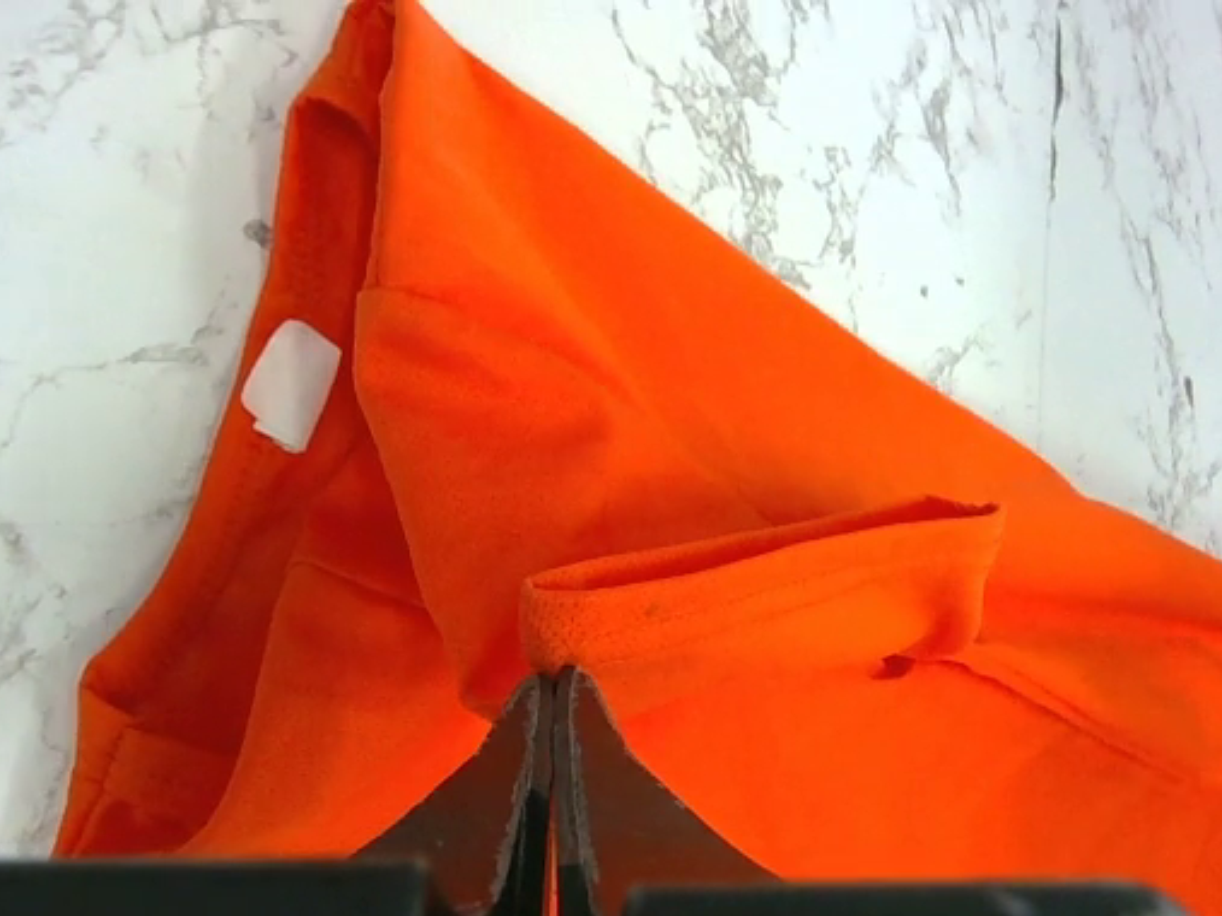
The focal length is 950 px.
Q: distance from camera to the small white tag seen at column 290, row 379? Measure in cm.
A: 21.1 cm
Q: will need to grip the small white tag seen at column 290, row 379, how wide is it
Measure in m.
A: 0.017 m
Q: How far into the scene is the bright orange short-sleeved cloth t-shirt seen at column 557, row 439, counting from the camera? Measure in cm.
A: 22.6 cm
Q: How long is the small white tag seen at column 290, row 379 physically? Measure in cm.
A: 2.7 cm
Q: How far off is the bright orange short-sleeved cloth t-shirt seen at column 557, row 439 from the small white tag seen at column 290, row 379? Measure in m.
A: 0.063 m
